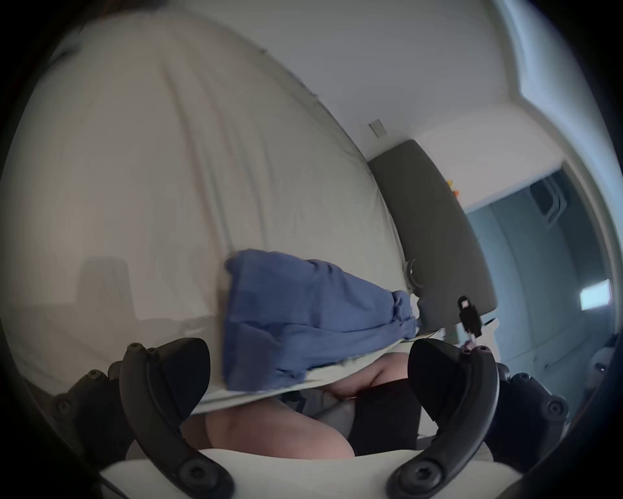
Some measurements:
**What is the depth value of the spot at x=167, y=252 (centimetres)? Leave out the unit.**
11.6

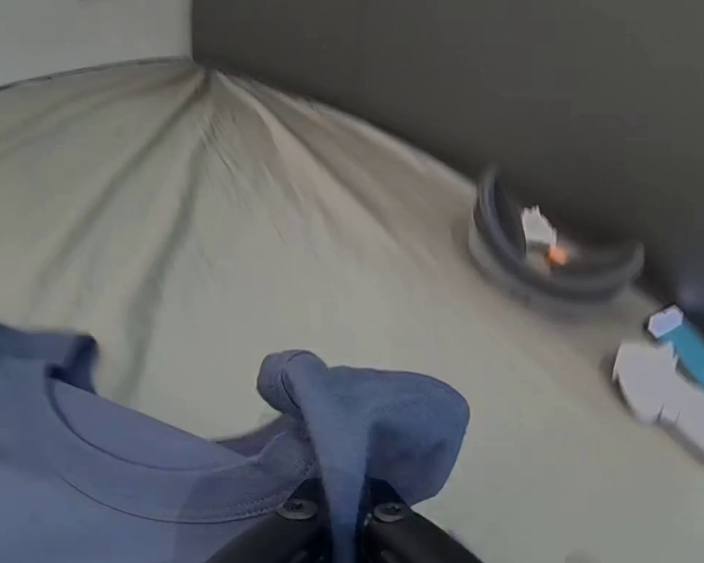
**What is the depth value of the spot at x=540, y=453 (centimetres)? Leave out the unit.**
22.0

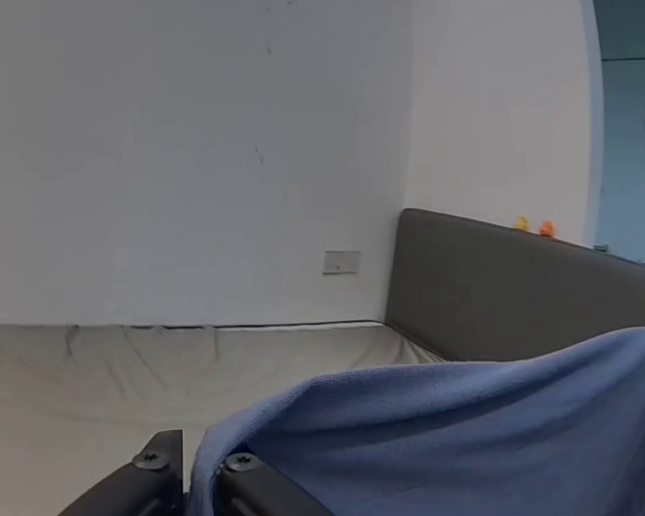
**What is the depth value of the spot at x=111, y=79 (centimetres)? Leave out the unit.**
105.4

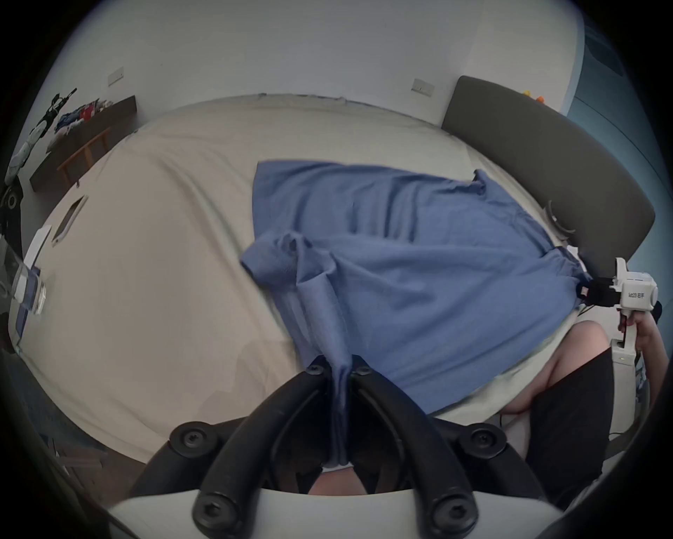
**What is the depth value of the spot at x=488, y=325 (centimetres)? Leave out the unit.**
15.7

